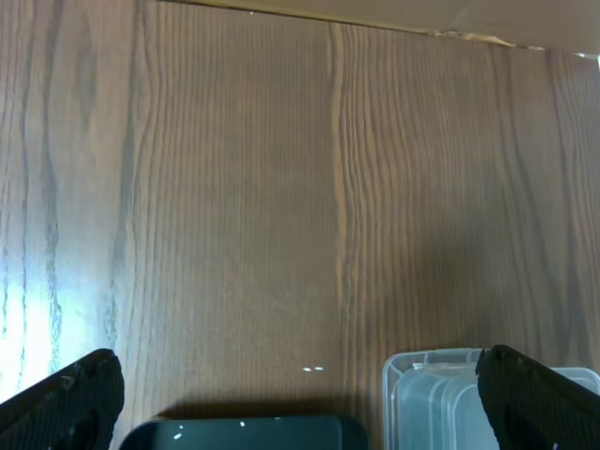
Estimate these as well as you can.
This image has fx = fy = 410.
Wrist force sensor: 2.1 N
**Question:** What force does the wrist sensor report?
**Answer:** 2.1 N

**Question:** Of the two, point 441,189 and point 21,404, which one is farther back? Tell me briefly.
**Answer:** Probably point 441,189.

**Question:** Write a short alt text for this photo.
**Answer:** Robot gripper above a wooden tabletop

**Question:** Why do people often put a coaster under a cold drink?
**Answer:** A coaster catches the moisture that forms on the glass, so it doesn't leave a mark on the table.

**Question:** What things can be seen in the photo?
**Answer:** A wooden surface, two black gripper fingers, a clear plastic container, a dark object with rounded corners and part of a cardboard-like item are in view.

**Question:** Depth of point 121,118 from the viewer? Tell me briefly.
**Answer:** Roughly 364 mm.

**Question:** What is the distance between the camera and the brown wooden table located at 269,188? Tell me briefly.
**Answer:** Depth: 383 mm.

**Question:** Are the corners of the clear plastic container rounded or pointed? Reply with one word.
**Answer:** Rounded

